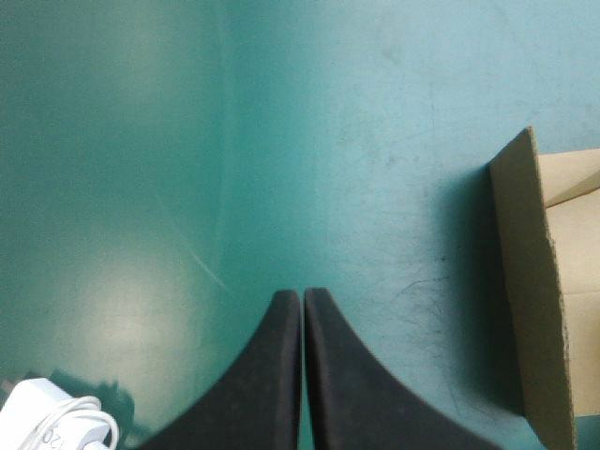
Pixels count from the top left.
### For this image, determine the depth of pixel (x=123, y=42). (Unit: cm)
34.0

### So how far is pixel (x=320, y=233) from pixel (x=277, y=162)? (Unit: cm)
5.7

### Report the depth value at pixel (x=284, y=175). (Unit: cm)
31.5

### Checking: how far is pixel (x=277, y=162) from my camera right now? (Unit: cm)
31.7

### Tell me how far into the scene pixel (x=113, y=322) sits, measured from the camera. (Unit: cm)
30.9

